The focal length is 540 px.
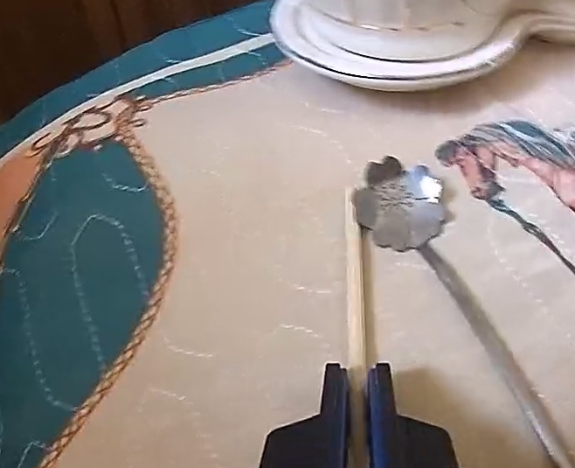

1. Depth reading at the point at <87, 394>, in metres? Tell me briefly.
Roughly 0.133 m.
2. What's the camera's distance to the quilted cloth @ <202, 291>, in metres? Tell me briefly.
0.151 m, roughly.
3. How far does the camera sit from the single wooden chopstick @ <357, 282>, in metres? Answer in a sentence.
I'd estimate 0.146 m.
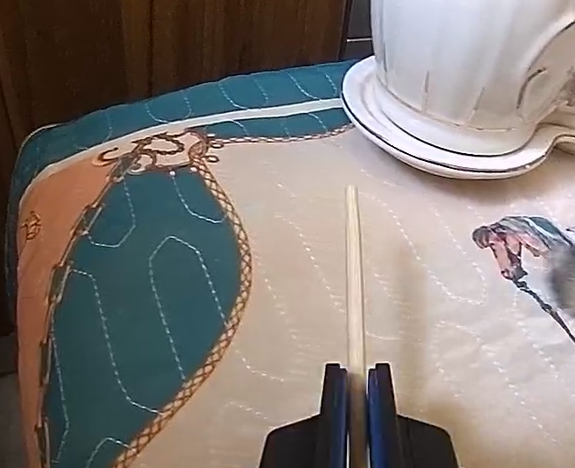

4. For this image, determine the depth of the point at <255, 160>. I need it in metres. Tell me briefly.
Maybe 0.223 m.
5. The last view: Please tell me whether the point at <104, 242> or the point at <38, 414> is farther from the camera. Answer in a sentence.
The point at <104, 242> is the more distant one.
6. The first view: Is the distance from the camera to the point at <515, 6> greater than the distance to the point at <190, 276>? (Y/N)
Y
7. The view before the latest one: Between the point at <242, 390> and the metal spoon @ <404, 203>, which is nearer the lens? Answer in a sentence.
The nearer one is the point at <242, 390>.
